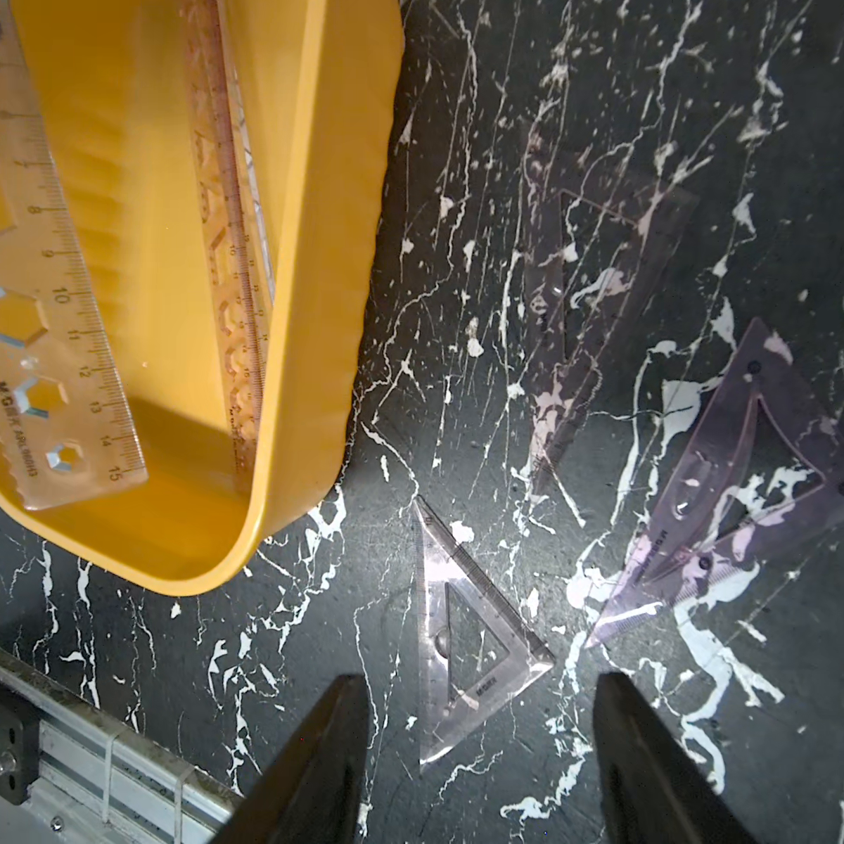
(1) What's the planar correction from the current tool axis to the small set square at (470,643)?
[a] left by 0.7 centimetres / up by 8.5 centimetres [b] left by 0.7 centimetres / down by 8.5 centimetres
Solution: b
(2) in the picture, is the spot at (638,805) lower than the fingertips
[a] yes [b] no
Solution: a
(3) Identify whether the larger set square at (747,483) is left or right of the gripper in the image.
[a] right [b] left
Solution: a
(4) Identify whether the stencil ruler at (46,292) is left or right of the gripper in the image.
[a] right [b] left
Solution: b
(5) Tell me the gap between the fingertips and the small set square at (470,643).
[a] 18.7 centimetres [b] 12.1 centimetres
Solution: b
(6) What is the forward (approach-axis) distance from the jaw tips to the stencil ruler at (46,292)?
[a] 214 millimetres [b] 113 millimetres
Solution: b
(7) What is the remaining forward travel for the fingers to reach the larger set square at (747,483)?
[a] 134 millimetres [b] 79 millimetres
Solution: b
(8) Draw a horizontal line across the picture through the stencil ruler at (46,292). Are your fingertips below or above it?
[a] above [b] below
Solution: b
